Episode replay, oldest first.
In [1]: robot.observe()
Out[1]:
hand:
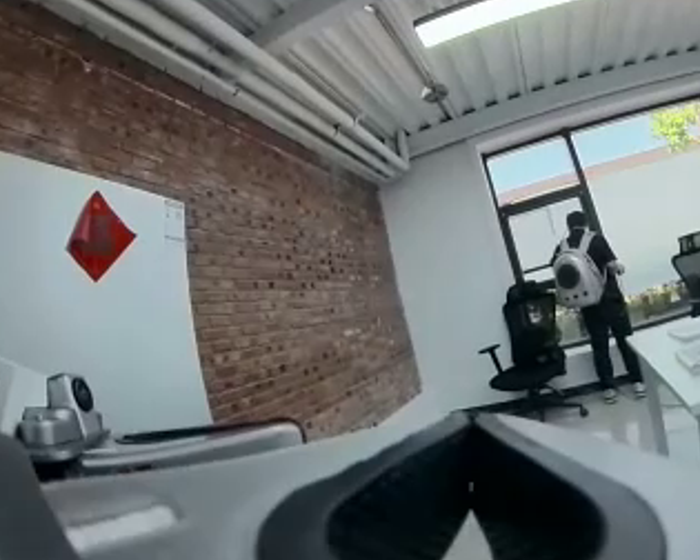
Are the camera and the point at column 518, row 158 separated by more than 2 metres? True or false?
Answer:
True.
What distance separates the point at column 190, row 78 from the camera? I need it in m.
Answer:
1.72 metres.
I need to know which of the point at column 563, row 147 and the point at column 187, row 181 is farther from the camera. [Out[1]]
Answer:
The point at column 563, row 147.
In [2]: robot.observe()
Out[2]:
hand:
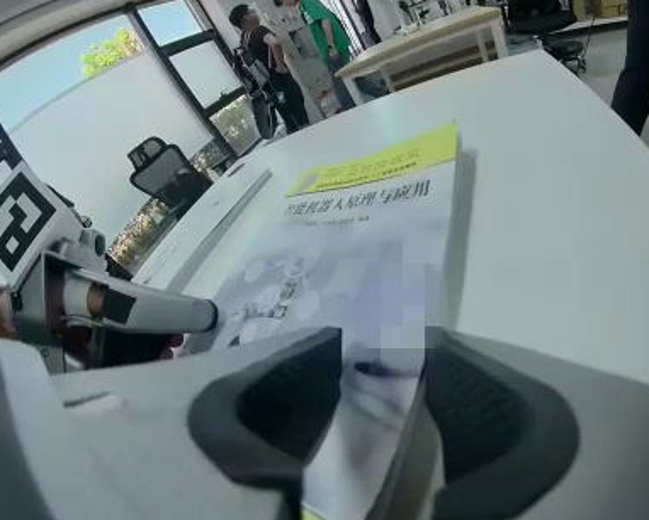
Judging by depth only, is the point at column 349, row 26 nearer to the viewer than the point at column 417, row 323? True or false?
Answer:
False.
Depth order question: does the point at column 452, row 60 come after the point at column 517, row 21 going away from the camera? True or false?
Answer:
True.
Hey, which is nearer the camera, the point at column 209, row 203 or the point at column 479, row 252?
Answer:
The point at column 479, row 252.
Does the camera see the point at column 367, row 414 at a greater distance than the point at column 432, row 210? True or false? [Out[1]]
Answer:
False.
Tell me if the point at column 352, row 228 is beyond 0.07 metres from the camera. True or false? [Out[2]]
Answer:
True.
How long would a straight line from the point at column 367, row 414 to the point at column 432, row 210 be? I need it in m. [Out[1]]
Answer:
1.95 metres.
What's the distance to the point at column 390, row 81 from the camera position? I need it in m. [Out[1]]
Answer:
2.37 metres.
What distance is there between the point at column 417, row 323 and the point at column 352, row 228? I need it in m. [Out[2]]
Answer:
0.07 metres.
